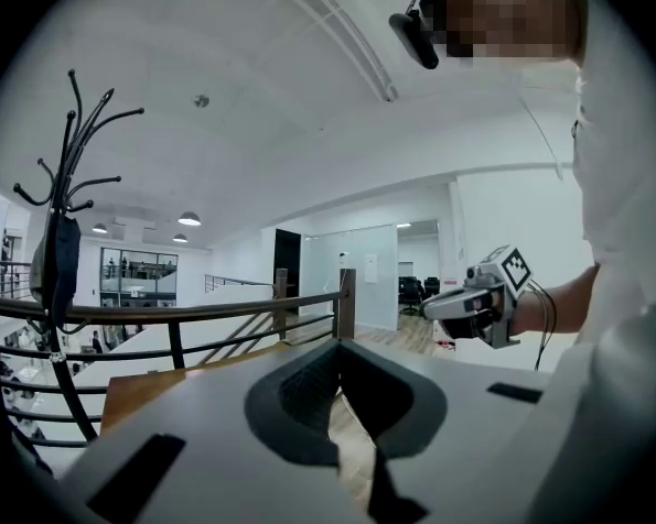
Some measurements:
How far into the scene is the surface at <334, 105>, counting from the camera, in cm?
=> 191.9
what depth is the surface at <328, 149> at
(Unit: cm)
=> 220.0
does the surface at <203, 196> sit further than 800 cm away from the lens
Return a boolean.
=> false
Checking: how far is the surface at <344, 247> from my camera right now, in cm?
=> 438.3
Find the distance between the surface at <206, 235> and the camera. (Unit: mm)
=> 5569
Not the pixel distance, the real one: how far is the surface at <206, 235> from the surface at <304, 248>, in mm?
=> 4107
